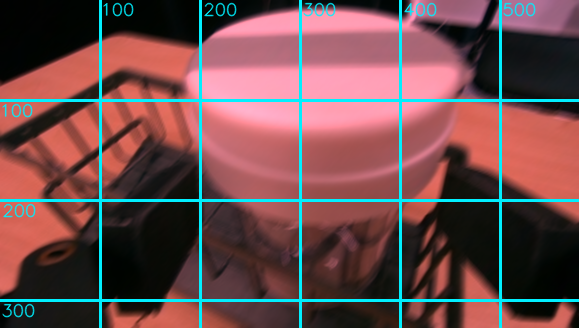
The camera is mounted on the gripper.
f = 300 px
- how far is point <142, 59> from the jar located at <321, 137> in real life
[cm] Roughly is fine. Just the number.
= 48
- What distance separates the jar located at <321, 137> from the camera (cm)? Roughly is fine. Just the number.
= 6
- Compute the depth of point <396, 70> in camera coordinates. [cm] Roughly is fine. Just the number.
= 8
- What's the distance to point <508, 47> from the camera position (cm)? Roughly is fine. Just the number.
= 82
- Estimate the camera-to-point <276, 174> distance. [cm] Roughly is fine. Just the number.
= 7
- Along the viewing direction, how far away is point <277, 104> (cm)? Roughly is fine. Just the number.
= 7
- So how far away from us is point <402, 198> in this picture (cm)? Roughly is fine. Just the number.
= 8
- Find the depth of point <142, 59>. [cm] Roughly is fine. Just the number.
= 46
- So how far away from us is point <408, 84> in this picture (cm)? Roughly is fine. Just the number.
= 7
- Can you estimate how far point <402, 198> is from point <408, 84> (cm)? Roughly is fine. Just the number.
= 3
